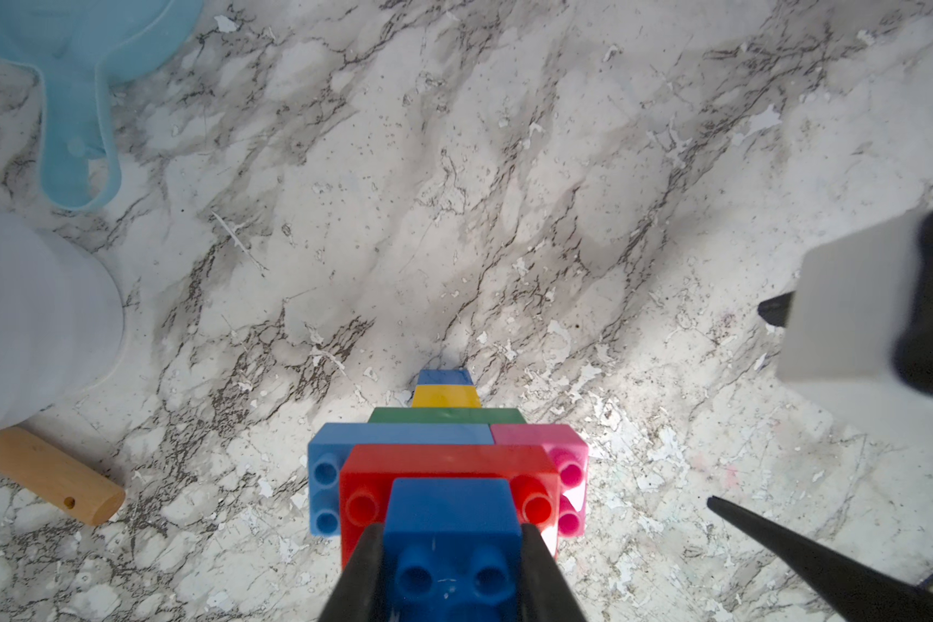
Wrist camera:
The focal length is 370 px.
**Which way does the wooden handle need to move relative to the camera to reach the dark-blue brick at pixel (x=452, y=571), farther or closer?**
Closer.

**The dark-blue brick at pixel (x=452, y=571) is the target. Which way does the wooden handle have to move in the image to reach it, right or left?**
Right.

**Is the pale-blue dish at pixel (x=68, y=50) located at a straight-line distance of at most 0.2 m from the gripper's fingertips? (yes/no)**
No.

